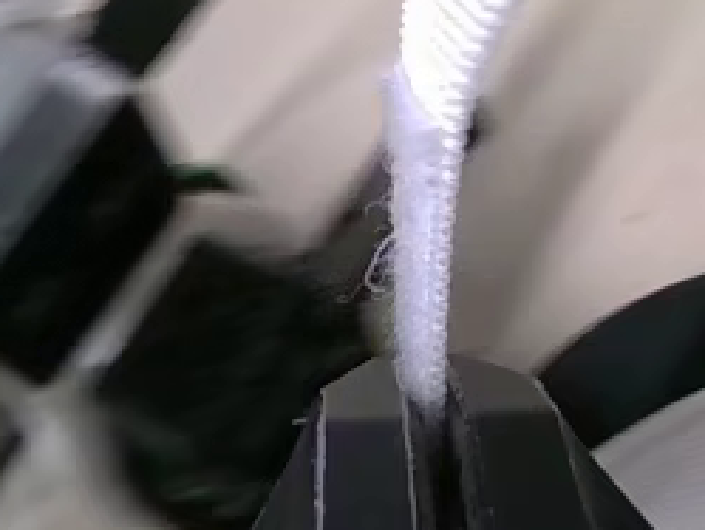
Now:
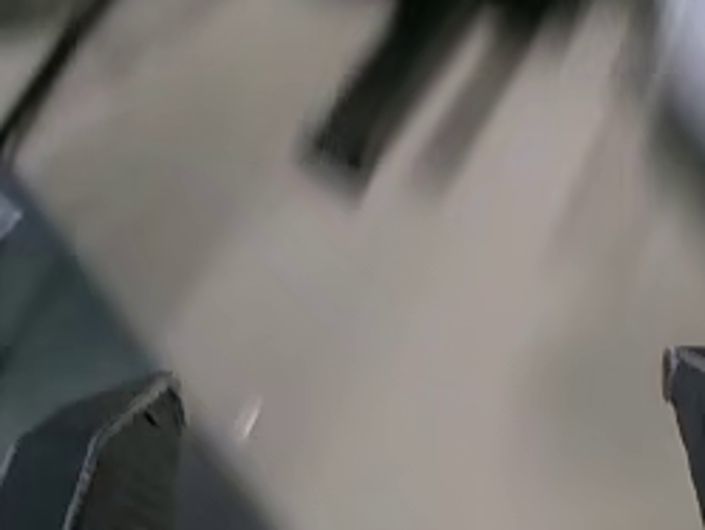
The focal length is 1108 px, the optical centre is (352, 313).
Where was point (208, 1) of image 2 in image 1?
hidden
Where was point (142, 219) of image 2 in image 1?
out of view
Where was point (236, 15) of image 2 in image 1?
hidden
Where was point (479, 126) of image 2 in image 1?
out of view
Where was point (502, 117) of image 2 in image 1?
out of view
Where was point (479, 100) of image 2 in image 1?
out of view
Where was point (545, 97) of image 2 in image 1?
out of view
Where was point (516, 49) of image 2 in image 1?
out of view
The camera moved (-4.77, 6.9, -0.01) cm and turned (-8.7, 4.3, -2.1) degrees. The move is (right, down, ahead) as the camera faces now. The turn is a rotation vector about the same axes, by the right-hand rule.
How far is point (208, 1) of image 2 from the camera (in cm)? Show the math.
In image 1: hidden, so can't triangulate
Depth ≈ 30.4 cm
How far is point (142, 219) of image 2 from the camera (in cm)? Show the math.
In image 1: out of view, so can't triangulate
Depth ≈ 29.0 cm
